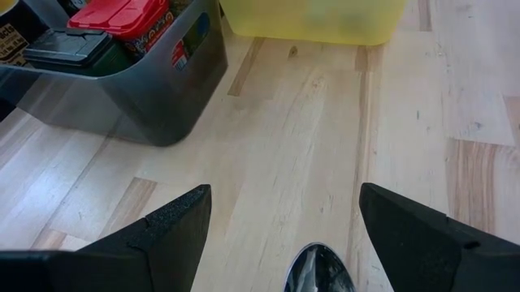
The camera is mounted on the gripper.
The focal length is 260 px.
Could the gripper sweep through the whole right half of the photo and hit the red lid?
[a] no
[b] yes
a
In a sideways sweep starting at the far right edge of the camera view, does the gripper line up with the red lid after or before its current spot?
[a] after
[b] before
a
